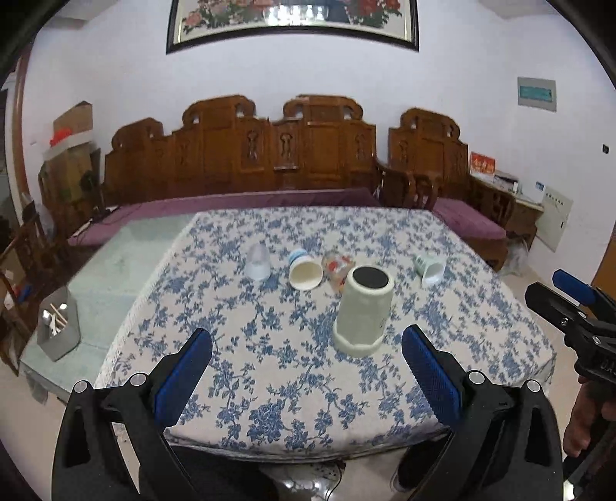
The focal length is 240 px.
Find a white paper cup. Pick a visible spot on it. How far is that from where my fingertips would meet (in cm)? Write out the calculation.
Where the fingertips would meet: pixel (307, 323), depth ≈ 13.1 cm
White paper cup: pixel (304, 268), depth ≈ 49.5 cm
Forward = object depth - fingertip depth = 49.5 - 13.1 = 36.4 cm
Right of the fingertips ≈ -0.6 cm
Down from the fingertips ≈ -2.1 cm
Straight-line distance = sqrt(forward^2 + right^2 + down^2) = sqrt(36.4^2 + (-0.6)^2 + (-2.1)^2) = 36.5 cm
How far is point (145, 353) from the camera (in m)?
0.338
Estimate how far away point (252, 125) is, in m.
1.346
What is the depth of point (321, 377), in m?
0.336
